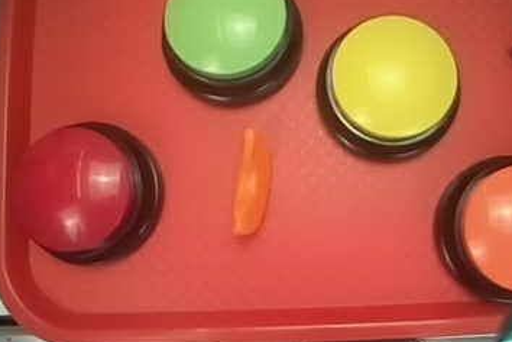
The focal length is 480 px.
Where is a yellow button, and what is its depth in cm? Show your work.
Position in the image: (394, 68)
Edges: (331, 86), (456, 70)
Apparent size = √((456 − 331)² + (86 − 70)²) = 126 px
Real size ≈ 7.4 cm
Distance = focal length × real size ÷ apparent size = 480 × 7.4 ÷ 126 = 28.2 cm
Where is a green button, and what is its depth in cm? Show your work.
Position in the image: (226, 10)
Edges: (164, 20), (287, 20)
Apparent size = 287 − 164 = 123 px
Real size ≈ 7.3 cm
Distance = focal length × real size ÷ apparent size = 480 × 7.3 ÷ 123 = 28.5 cm
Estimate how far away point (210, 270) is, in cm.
29.6
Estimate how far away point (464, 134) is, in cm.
30.6
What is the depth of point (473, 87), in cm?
30.8
